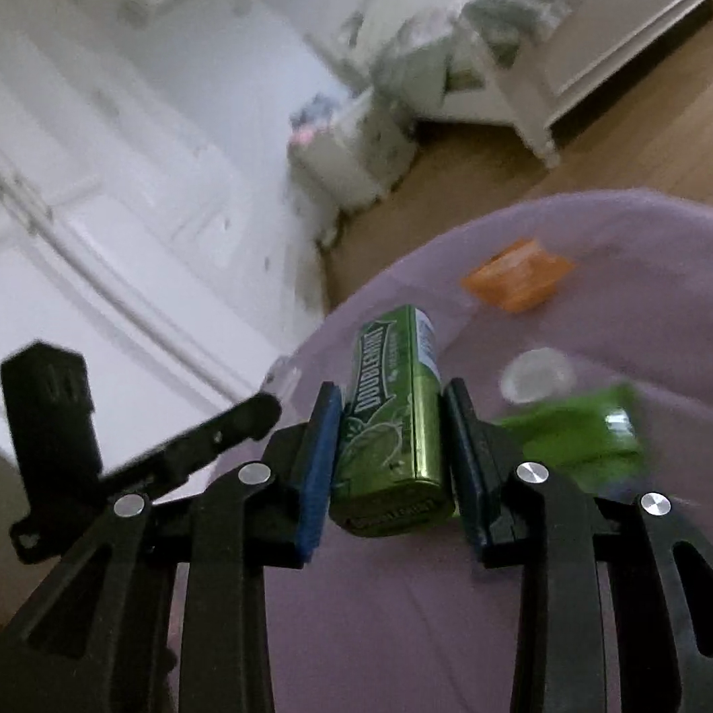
If this image loads line by line from the bottom up, which of the orange wrapper at (518, 278) or the crumpled green wrapper at (579, 440) appears on screen first?
the crumpled green wrapper
Suppose both were swapped for identical balls at the same spots. Which ball would appear tinier, the orange wrapper at (518, 278) or the crumpled green wrapper at (579, 440)?
the orange wrapper
